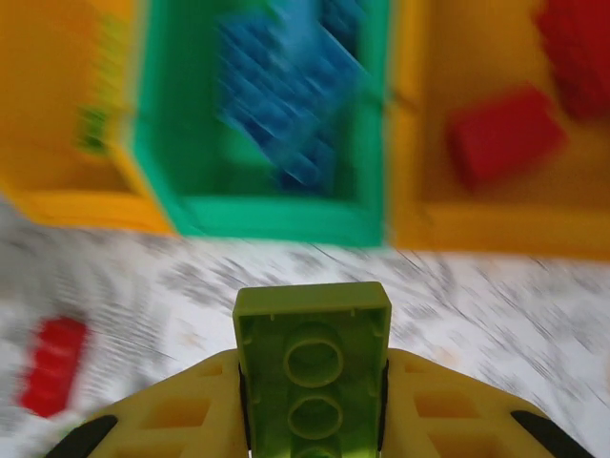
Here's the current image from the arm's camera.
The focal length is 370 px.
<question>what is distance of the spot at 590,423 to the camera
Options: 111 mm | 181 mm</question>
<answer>181 mm</answer>
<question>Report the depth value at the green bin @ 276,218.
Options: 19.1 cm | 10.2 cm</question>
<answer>19.1 cm</answer>
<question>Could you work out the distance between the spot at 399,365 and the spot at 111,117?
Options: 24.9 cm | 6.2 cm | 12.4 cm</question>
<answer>24.9 cm</answer>
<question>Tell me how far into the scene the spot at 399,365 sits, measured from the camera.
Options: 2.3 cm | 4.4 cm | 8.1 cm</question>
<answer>8.1 cm</answer>
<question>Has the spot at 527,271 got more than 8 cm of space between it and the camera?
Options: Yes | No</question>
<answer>Yes</answer>
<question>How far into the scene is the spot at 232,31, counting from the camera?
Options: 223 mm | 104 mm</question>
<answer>223 mm</answer>
